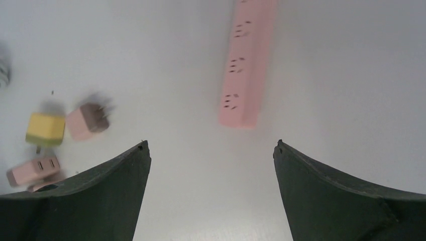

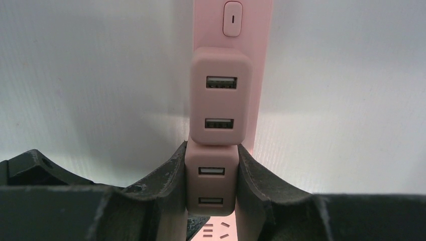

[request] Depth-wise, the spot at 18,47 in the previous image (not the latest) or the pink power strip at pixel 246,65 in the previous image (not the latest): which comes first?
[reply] The pink power strip at pixel 246,65 in the previous image (not the latest).
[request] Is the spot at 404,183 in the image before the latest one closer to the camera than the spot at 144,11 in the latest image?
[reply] No.
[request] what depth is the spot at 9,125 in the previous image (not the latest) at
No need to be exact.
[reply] 0.35 m.
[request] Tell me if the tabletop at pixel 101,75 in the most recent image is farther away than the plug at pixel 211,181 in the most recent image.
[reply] Yes.
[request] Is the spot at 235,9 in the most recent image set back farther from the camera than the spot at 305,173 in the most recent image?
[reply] No.
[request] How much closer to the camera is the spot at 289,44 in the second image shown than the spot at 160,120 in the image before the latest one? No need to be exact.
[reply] 0.15 m.
